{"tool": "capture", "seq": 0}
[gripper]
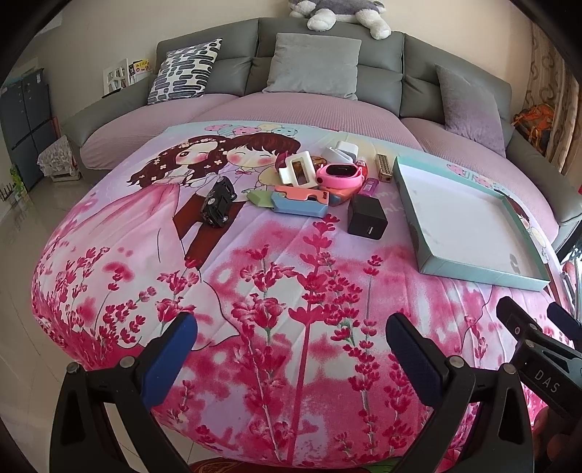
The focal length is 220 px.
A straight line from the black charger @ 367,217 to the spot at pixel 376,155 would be 22.2 cm long.
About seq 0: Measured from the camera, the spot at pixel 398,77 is 77.3 cm away.
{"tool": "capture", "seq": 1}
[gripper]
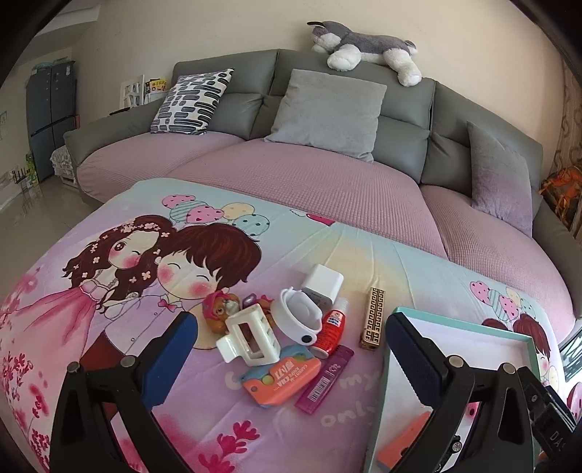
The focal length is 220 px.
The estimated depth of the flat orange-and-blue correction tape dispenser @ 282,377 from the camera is 17.2 cm.
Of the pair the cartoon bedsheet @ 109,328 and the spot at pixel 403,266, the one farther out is the spot at pixel 403,266.
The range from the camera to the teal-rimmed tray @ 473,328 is 20.7 cm.
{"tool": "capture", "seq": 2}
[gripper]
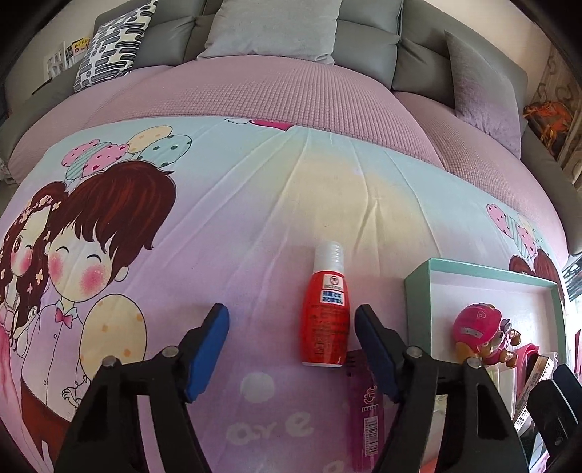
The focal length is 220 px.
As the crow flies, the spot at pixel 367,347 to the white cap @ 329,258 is 5.7 cm.
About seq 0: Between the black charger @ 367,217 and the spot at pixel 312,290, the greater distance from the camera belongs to the black charger @ 367,217.
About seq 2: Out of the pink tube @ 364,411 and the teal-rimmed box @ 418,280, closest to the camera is the pink tube.
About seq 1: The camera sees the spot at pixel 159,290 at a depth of 24.2 cm.
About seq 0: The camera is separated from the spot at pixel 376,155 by 38.2 cm.
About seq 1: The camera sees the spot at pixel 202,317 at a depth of 22.7 cm.
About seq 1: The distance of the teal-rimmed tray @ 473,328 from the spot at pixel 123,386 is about 34.1 cm.
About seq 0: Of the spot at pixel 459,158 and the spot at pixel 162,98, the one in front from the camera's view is the spot at pixel 459,158.
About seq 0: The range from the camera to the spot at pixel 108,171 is 75.4 cm.
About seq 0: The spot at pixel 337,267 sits 21.8 cm from the camera.
